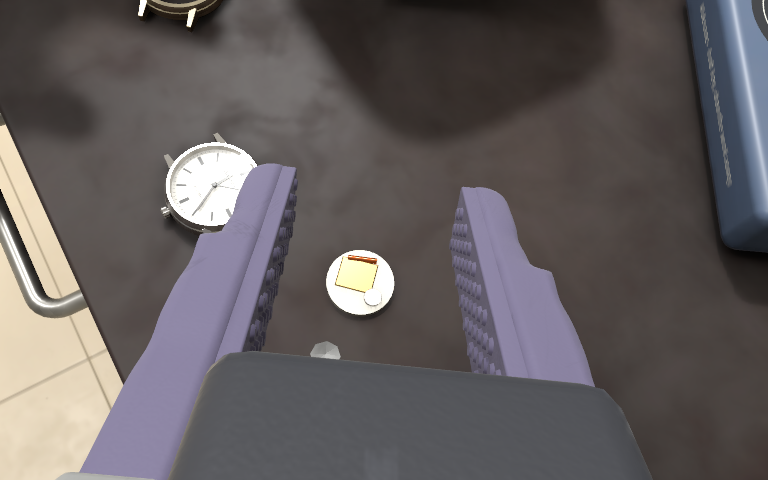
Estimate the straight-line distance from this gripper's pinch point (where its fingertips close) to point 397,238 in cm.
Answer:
10.0

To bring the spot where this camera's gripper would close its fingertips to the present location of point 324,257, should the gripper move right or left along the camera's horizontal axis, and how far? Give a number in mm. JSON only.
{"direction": "left", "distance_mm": 21}

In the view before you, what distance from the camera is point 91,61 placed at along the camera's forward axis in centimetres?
28.5

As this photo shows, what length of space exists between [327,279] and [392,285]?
0.081 feet

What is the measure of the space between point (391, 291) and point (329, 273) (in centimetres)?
2.4

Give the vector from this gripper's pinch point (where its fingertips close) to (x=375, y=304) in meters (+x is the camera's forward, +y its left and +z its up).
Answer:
(0.084, 0.001, -0.032)

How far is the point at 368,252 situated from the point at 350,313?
2.5cm

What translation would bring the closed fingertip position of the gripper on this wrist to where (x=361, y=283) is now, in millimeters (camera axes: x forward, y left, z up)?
(87, 6, -24)

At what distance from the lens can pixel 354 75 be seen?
29.5cm

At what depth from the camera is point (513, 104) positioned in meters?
0.297

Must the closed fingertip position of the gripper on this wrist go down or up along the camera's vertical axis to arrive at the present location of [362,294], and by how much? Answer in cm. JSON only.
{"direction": "down", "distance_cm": 2.9}

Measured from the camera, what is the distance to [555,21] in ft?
1.040

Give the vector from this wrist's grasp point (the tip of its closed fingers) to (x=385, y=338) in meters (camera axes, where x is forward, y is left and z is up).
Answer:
(0.083, -0.003, -0.045)

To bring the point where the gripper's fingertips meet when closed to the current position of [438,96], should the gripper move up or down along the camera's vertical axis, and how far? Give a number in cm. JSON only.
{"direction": "up", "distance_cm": 5.4}

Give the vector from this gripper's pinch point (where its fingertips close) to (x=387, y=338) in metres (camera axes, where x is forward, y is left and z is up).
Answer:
(0.083, -0.003, -0.045)

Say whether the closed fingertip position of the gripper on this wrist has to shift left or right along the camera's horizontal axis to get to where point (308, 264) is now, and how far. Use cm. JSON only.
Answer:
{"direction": "left", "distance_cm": 2.7}

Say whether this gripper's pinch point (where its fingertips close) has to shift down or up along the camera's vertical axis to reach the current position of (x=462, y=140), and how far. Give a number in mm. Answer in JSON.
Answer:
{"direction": "up", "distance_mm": 34}

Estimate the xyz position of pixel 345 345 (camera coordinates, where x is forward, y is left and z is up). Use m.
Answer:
(0.249, 0.014, -0.039)

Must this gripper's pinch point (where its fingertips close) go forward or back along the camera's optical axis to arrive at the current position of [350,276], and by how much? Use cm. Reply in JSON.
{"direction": "forward", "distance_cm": 8.8}

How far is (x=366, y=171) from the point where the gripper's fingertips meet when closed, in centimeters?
11.1
